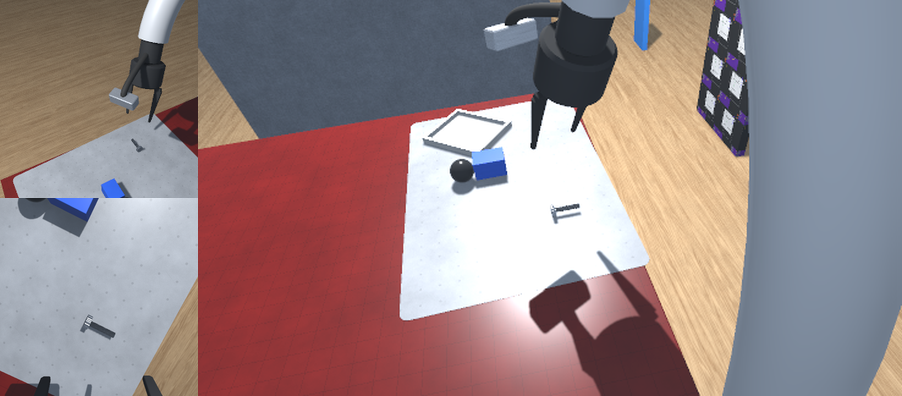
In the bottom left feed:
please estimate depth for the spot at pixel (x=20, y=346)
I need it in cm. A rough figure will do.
25 centimetres
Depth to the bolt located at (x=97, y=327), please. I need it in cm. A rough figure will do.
23 centimetres
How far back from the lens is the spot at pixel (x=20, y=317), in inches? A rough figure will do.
10 inches
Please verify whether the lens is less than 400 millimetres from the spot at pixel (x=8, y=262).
Yes
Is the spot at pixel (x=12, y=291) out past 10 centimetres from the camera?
Yes
